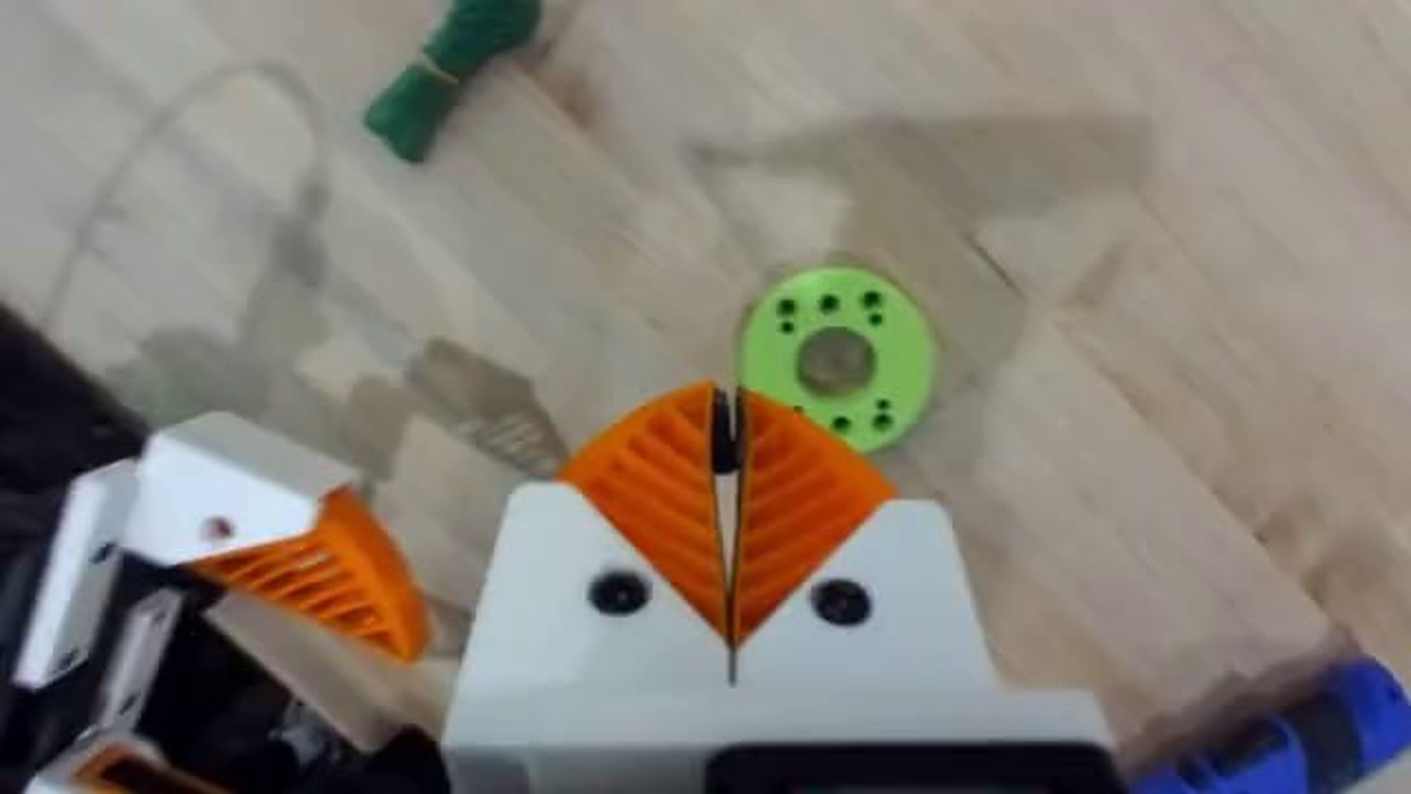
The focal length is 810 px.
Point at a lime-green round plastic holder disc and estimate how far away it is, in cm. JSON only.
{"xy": [821, 298], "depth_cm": 36.8}
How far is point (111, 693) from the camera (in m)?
0.275
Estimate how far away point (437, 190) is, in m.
0.387
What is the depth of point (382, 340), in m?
0.410
